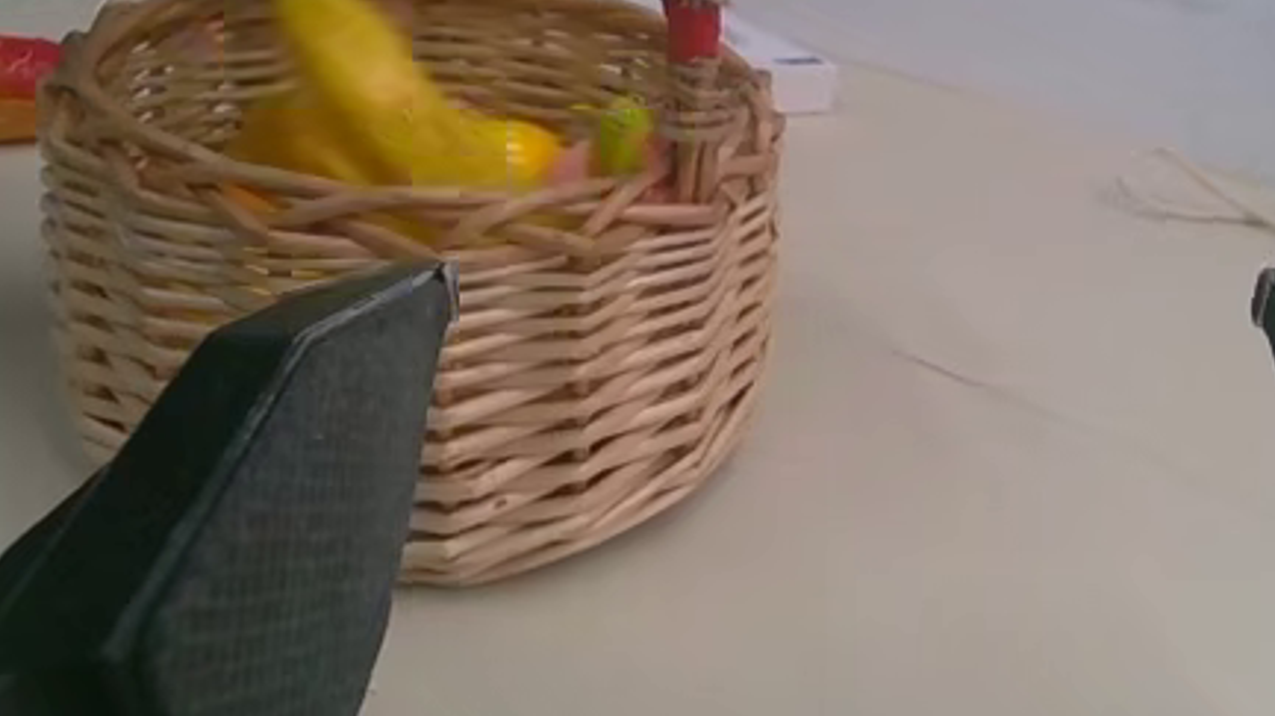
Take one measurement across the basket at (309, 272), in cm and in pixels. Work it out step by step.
Actual size ≈ 17.2 cm
Opposite edges: (51, 267), (772, 283)
Size in the image = √((772 − 51)² + (283 − 267)²) = 721 px
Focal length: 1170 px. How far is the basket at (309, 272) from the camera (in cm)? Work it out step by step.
Depth = focal length × actual size ÷ size in the image = 1170 × 17.2 ÷ 721 = 27.9 cm
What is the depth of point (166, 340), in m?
0.248
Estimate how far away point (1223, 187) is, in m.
0.674
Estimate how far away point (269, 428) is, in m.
0.067
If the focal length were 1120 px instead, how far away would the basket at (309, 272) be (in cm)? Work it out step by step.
Depth = focal length × actual size ÷ size in the image = 1120 × 17.2 ÷ 721 = 26.7 cm
